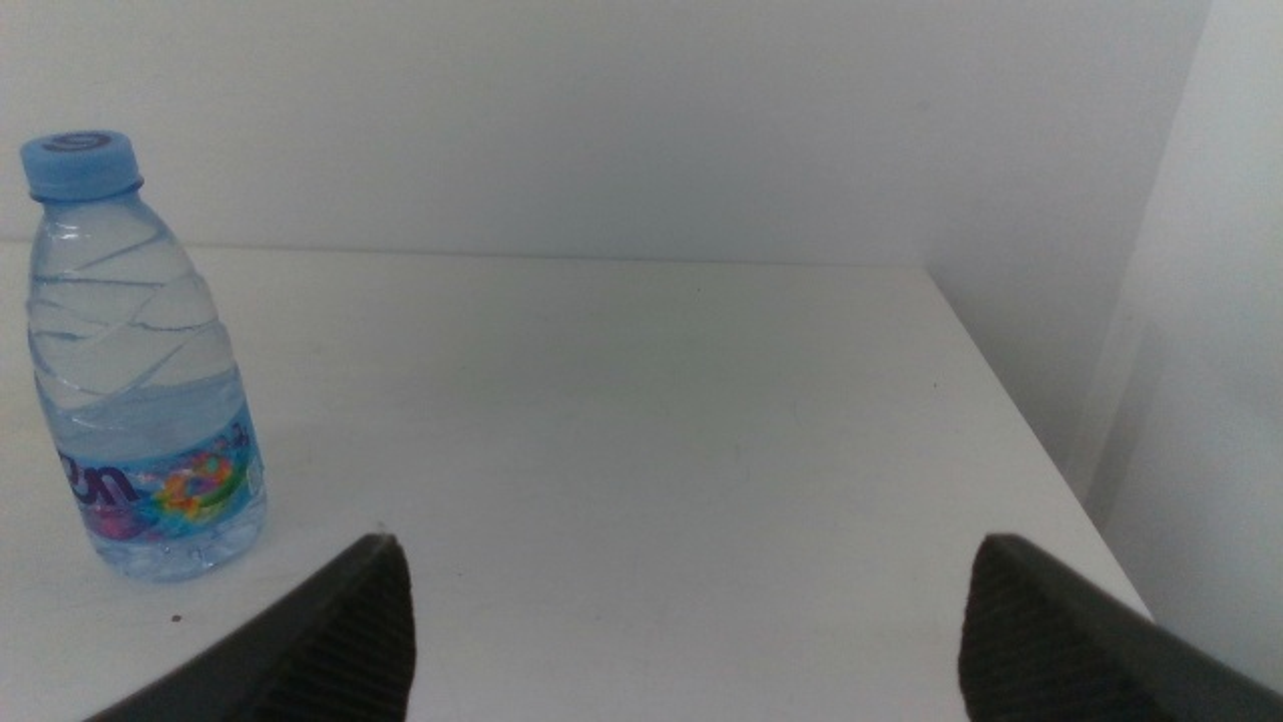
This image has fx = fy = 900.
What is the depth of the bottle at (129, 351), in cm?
32.3
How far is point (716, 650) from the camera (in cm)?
32.9
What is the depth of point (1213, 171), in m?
0.56
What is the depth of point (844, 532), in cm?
39.0
